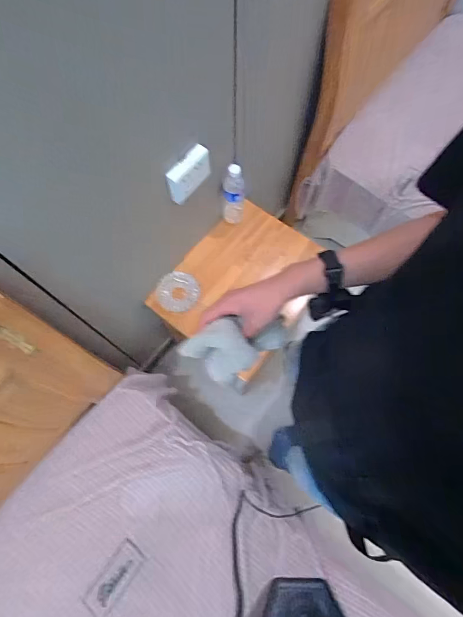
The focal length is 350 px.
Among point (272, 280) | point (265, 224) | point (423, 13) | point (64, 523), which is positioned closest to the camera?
point (272, 280)

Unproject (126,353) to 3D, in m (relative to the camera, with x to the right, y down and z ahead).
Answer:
(-0.361, 0.154, 1.200)

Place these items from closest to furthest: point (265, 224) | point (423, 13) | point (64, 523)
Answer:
1. point (64, 523)
2. point (265, 224)
3. point (423, 13)

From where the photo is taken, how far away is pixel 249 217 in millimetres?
1201

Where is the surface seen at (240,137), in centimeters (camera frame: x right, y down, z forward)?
(3.8, -75.6, 154.6)

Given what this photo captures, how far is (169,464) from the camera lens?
0.99 meters

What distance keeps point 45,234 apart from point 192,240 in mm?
437

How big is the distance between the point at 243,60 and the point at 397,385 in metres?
1.27

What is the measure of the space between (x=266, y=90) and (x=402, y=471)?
1516 millimetres

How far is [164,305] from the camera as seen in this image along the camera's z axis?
1.07m

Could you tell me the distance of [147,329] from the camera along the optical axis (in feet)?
4.08

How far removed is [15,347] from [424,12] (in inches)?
83.38

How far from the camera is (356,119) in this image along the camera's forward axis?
1406mm

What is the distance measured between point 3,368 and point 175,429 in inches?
20.42

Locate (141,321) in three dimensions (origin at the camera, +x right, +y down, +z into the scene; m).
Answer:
(-0.307, 0.045, 1.199)

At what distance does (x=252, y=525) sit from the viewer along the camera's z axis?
96.2 cm

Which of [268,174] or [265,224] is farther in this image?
[268,174]

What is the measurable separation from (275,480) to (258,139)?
1485mm

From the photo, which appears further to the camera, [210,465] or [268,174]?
[268,174]

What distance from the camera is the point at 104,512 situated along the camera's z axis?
0.95 metres

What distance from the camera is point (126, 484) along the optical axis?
0.97 m

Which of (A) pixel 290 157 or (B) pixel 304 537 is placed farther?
(A) pixel 290 157

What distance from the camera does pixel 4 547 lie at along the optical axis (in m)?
0.91
